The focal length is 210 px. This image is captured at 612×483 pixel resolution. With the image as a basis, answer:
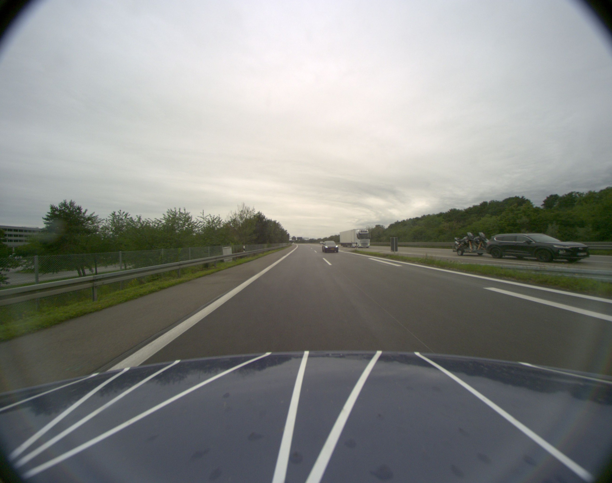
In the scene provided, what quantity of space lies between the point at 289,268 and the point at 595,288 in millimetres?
11887

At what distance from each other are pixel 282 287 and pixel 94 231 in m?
36.2

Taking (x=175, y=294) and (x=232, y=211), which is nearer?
(x=175, y=294)

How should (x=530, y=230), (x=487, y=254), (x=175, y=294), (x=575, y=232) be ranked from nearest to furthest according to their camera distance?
(x=175, y=294), (x=487, y=254), (x=575, y=232), (x=530, y=230)

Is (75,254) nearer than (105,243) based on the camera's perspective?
Yes

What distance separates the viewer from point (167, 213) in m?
23.5

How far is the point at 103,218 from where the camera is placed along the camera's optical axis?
37.3 m

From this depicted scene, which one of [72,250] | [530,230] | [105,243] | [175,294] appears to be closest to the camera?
[175,294]

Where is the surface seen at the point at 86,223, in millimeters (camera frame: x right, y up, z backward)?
(-30345, 2790, -29486)

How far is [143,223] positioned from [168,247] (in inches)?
143

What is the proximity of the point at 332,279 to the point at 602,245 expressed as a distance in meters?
23.0

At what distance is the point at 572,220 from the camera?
2002cm

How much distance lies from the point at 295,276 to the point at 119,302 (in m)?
6.46

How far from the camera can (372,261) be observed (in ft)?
52.4

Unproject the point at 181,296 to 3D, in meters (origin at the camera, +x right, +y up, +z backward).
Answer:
(-4.21, -1.74, -7.19)

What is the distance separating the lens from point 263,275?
11055 millimetres

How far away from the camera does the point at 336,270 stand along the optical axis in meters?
12.3

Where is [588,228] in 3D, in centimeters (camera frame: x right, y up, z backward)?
(2442, 131, -1866)

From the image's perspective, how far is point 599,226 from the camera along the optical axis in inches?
679

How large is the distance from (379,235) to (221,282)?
207 feet

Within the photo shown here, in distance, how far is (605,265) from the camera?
10623 millimetres

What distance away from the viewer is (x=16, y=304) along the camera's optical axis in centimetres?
441
